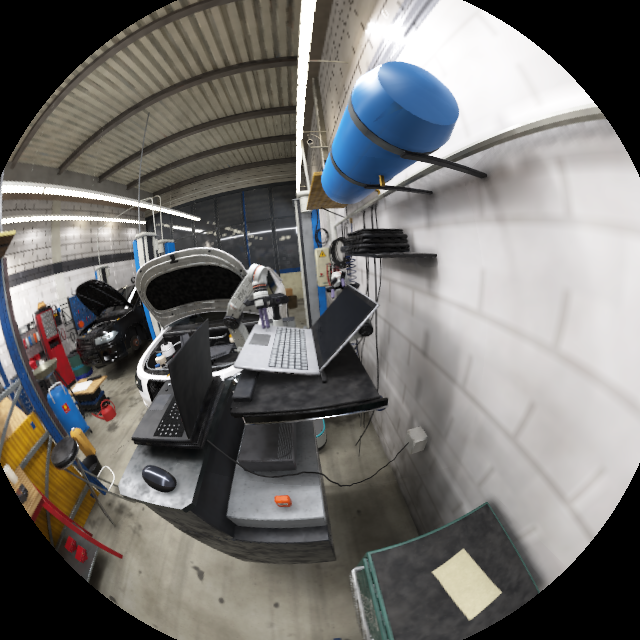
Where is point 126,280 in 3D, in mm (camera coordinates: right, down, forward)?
(-6829, -1394, 5144)

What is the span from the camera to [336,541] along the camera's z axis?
0.846m

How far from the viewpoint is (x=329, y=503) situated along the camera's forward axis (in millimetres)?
1160

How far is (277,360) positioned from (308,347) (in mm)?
170

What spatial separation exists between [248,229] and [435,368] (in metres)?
7.484

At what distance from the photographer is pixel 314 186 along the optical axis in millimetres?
1248

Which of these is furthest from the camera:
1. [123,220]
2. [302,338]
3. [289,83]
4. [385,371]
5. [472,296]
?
[123,220]

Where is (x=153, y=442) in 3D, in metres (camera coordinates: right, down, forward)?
(-0.479, 0.352, 0.400)

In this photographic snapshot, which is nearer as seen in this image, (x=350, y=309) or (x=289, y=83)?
(x=350, y=309)

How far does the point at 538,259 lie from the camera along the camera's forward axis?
11.47 inches

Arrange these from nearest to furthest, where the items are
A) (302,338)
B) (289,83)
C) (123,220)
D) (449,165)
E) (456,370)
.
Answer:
(449,165) < (456,370) < (302,338) < (289,83) < (123,220)

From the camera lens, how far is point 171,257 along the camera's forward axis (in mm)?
1654

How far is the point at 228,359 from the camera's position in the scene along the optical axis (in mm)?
1920

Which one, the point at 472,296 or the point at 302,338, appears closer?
the point at 472,296

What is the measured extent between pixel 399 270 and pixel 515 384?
852mm

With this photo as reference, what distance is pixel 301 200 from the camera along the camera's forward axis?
7.734 ft

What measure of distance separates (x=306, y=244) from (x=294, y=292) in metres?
5.027

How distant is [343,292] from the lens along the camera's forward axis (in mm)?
946

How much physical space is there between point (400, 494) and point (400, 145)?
1.947 m

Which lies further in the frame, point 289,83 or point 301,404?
point 289,83

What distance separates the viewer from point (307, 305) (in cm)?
294.6

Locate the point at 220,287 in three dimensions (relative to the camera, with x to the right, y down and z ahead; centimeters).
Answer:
(-108.2, -35.3, 210.6)

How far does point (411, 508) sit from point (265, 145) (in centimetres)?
785.4
